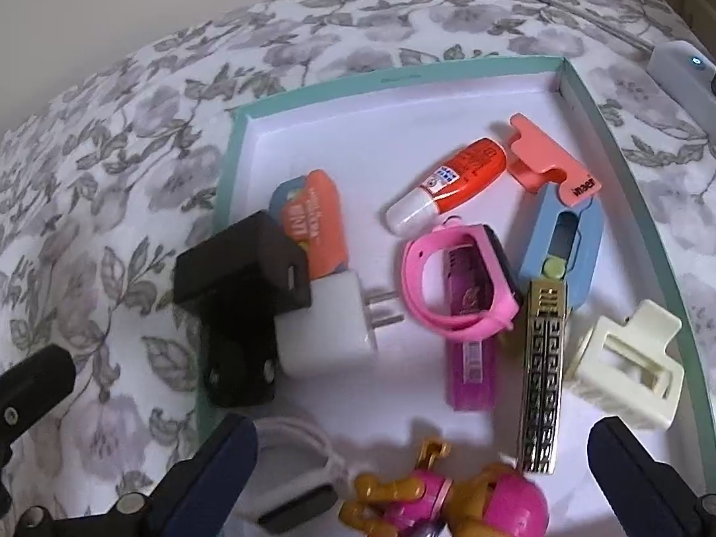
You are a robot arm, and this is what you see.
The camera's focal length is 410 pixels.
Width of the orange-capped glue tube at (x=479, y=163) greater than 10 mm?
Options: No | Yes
Yes
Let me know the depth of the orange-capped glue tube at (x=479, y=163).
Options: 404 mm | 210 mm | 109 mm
210 mm
